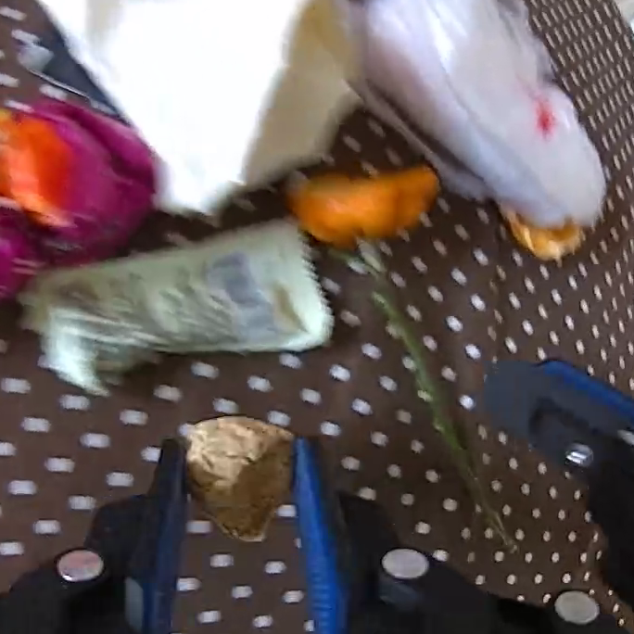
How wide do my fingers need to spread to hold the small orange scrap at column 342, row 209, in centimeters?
1.7 centimeters
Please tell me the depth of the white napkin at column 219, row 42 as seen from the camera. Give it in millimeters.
111 millimeters
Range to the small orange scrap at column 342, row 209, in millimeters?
152 millimeters
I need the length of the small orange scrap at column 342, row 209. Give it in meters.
0.040 meters
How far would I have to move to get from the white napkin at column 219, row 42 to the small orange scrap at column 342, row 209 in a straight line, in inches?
2.4 inches
